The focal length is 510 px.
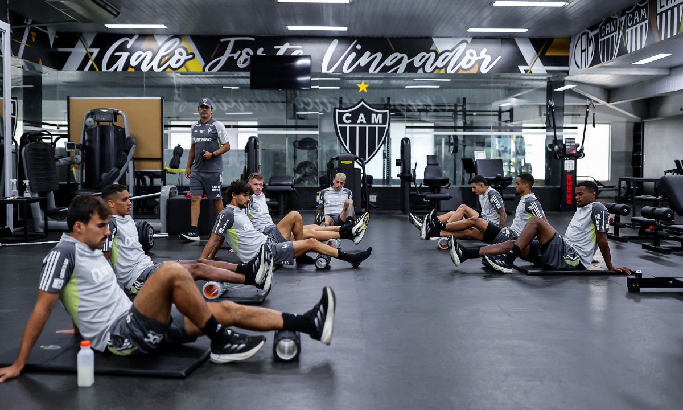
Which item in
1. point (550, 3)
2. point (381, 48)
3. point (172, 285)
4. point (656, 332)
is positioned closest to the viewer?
point (172, 285)

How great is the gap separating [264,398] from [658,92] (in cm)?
1352

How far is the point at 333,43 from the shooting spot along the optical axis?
10.6 m

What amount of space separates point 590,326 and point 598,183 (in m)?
13.5

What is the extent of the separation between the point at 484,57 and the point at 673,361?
931cm

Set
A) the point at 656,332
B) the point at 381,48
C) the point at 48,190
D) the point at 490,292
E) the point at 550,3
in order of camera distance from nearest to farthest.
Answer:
the point at 656,332 < the point at 490,292 < the point at 48,190 < the point at 550,3 < the point at 381,48

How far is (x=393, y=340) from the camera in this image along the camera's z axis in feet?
8.76

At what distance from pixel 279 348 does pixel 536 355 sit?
4.00ft

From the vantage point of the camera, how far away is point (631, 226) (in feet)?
22.3

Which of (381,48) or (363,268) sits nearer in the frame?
(363,268)

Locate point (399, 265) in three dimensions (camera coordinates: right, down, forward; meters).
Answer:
(0.55, 0.58, 4.94)

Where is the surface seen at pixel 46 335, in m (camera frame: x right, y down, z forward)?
(-1.48, 0.66, 2.59)

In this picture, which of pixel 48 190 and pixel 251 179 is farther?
pixel 48 190

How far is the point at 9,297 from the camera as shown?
3.60 m

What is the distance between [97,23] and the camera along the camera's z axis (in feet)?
27.0

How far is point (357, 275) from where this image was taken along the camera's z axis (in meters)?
4.42

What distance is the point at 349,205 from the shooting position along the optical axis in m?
6.16

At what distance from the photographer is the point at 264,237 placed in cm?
412

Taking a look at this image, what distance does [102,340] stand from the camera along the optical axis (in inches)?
86.7

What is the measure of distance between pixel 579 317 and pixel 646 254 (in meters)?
3.23

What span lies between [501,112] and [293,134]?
186 inches

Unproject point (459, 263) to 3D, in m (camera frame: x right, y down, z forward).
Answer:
(1.04, 0.52, 4.56)

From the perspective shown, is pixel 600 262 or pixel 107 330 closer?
pixel 107 330
